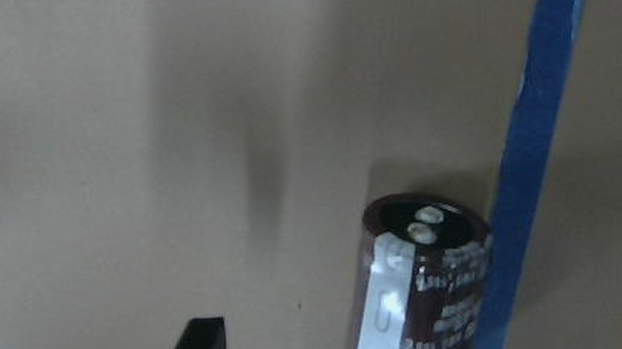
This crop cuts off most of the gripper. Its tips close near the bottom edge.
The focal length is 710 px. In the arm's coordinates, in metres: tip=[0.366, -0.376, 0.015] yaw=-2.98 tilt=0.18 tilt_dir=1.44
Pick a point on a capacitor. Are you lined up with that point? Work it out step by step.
Capacitor: pixel (423, 243)
Where the gripper would land: (423, 336)
Gap right in the picture ~ 0.000 m
Gap up in the picture ~ 0.022 m
Picture right, in the arm's axes = (cos(yaw), sin(yaw)) = (cos(-2.98), sin(-2.98)) = (-0.987, -0.161)
Picture up, in the arm's axes = (-sin(yaw), cos(yaw)) = (0.161, -0.987)
Move = gap right * picture right + gap up * picture up = 0.000 * (-0.987, -0.161) + 0.022 * (0.161, -0.987) = (0.004, -0.022) m
New position = tip + move = (0.366, -0.376) + (0.004, -0.022) = (0.370, -0.398) m
Length of the move = sqrt(0.004**2 + (-0.022)**2) = 0.022 m
Lined up (within 0.02 m)? 0.022 >= 0.02, so no
